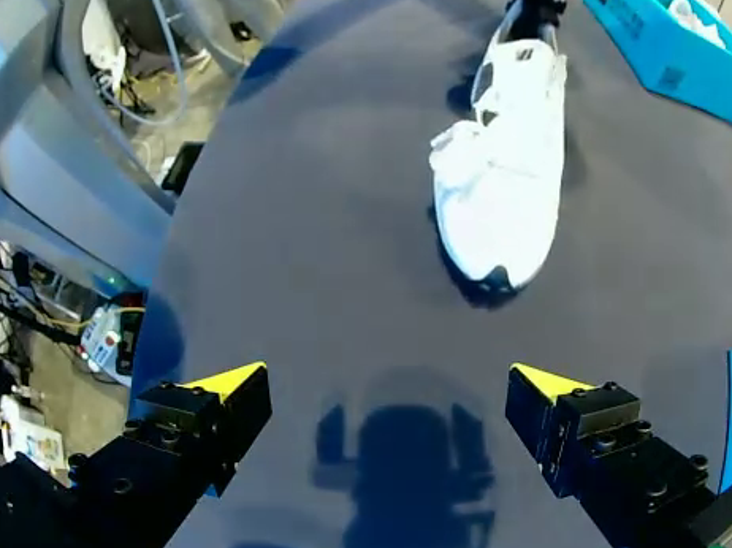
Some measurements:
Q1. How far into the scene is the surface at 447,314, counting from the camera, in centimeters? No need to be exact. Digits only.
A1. 26

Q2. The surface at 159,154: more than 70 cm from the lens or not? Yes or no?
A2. yes

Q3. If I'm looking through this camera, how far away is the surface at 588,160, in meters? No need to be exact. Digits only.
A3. 0.29

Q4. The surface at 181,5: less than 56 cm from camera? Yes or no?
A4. no

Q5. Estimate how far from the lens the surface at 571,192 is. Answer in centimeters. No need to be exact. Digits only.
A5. 28

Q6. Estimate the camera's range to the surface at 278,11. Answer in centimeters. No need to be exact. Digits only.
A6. 128

